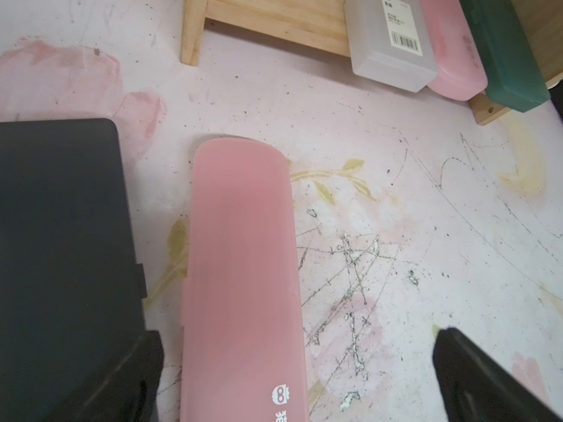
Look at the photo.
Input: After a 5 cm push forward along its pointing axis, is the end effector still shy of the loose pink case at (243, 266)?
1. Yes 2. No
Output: 1
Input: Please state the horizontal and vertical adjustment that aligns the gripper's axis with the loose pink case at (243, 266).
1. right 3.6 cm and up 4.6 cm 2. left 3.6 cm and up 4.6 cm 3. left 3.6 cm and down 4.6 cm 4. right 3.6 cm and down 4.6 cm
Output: 3
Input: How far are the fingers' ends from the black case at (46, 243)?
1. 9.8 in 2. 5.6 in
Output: 2
